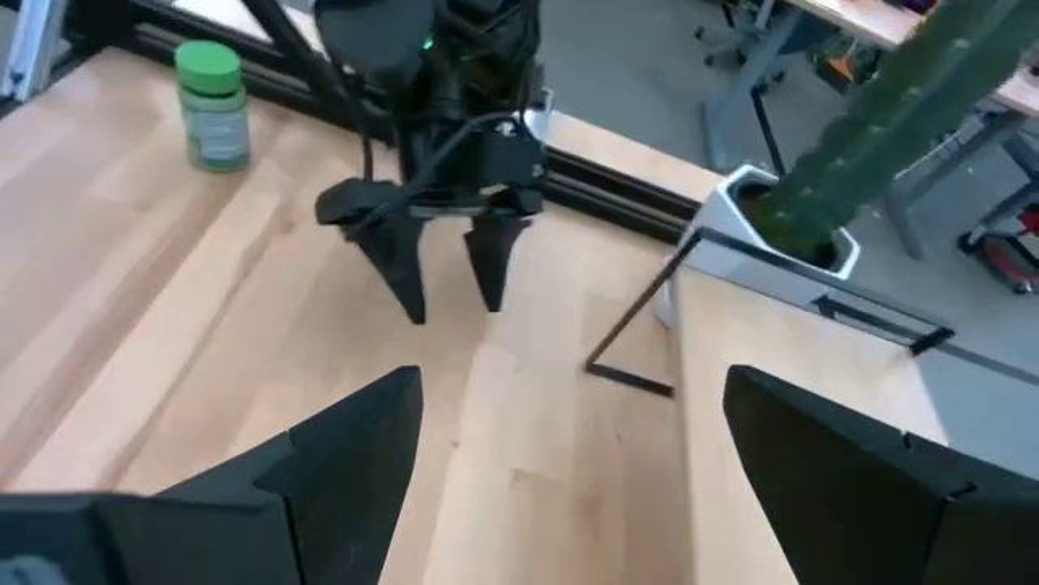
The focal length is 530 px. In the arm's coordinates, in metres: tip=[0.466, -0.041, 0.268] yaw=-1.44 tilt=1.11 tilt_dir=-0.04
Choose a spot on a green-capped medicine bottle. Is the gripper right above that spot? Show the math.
Green-capped medicine bottle: pixel (211, 88)
Spot straight below the gripper: below the image
Gap right in the image ≈ -0.206 m
Gap up in the image ≈ 0.332 m
Image right, in the arm's axes = (cos(yaw), sin(yaw)) = (cos(-1.44), sin(-1.44)) = (0.130, -0.991)
Image up, in the arm's axes = (-sin(yaw), cos(yaw)) = (0.991, 0.130)
Move = gap right · image right + gap up · image up = -0.206 · (0.130, -0.991) + 0.332 · (0.991, 0.130) = (0.302, 0.247) m
Target = tip + move = (0.466, -0.041) + (0.302, 0.247) = (0.768, 0.206) m
Length of the move = √(0.302² + 0.247²) = 0.390 m
Lined up (within 0.02 m)? 0.390 ≥ 0.02, so no
